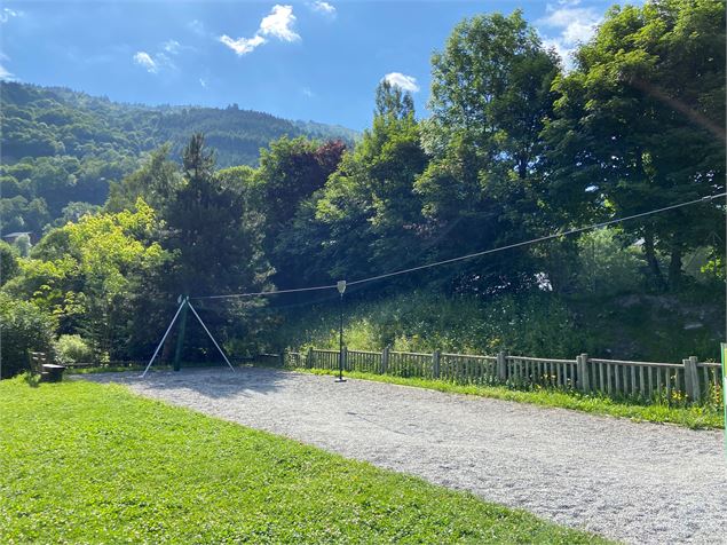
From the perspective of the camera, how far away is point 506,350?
1405 centimetres

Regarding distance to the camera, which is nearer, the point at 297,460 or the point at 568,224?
the point at 297,460

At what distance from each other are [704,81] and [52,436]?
54.8ft

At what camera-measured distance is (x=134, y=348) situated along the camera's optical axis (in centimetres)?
2025

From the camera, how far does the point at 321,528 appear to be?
13.3 ft

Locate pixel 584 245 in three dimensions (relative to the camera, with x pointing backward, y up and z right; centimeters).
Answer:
(-2280, 122, 998)

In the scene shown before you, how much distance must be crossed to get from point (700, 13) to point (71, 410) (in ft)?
55.9

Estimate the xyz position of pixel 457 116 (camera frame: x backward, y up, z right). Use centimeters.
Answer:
(-2106, 652, 392)

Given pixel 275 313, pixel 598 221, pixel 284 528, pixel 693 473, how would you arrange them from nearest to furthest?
pixel 284 528, pixel 693 473, pixel 598 221, pixel 275 313

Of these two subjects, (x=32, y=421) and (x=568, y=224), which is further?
(x=568, y=224)

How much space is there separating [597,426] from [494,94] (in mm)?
15179

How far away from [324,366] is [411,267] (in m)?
6.13

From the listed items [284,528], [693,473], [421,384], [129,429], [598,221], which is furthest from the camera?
[598,221]

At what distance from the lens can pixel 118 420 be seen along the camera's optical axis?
7969 mm

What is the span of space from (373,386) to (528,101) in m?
12.1

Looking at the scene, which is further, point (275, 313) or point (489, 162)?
point (275, 313)

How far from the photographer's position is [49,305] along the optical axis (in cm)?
2175

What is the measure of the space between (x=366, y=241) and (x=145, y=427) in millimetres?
16666

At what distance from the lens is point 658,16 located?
47.7 feet

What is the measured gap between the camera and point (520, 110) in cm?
1847

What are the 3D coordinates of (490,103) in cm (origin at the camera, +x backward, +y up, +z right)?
(-1906, 638, 480)

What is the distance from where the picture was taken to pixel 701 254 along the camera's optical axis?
20.4 metres

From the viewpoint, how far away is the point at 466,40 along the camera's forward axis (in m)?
20.5
